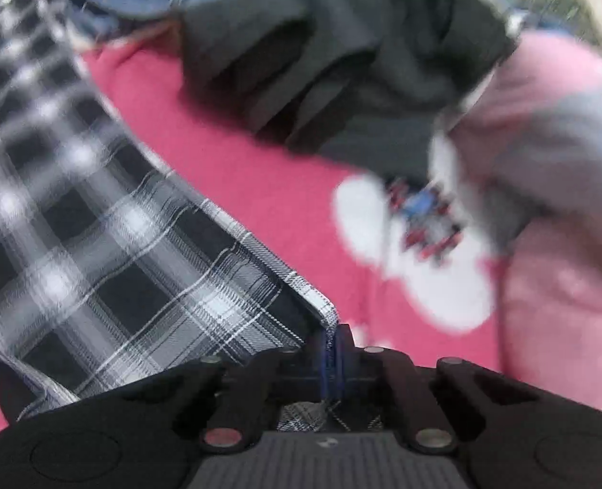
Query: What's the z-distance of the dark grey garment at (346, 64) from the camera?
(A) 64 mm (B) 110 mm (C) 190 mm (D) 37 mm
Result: (C)
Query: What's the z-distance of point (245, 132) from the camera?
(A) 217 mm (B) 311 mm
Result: (A)
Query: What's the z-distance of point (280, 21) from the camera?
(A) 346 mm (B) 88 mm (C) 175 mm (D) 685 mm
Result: (C)
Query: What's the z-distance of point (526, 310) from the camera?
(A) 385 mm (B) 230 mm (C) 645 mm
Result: (B)
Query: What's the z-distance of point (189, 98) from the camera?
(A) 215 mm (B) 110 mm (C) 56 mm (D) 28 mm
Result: (A)
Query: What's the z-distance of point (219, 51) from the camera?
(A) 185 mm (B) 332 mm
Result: (A)
